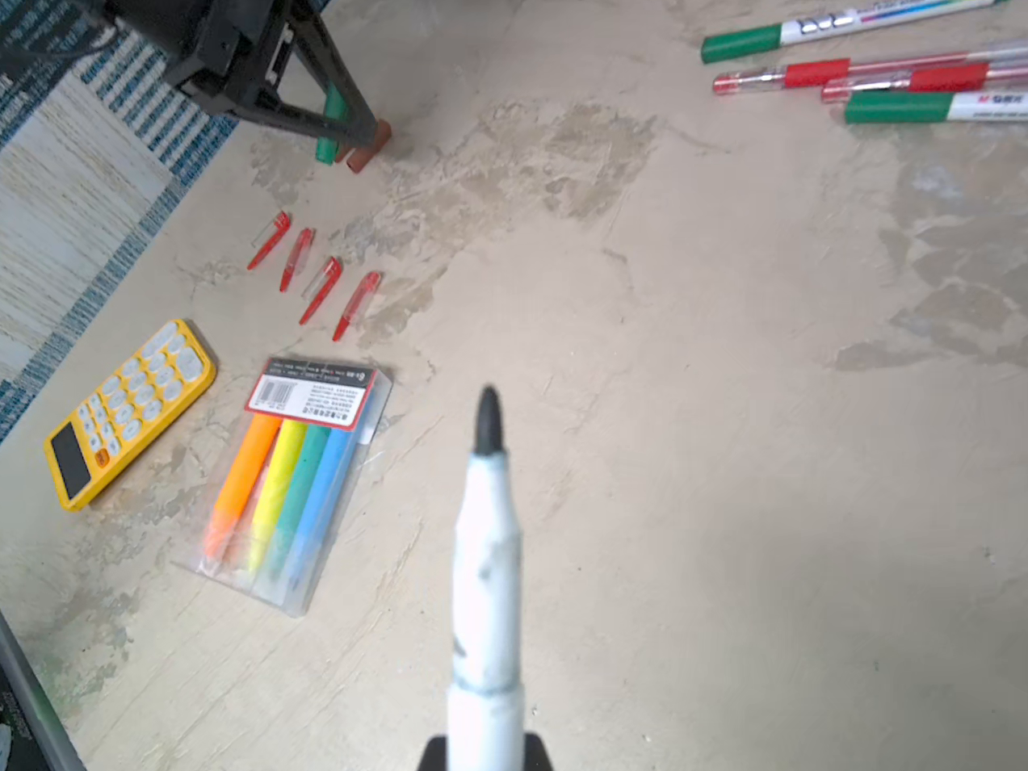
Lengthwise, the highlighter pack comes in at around 132 mm.
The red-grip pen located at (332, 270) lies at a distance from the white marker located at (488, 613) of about 368 mm.
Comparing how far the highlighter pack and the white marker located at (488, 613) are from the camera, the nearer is the white marker.
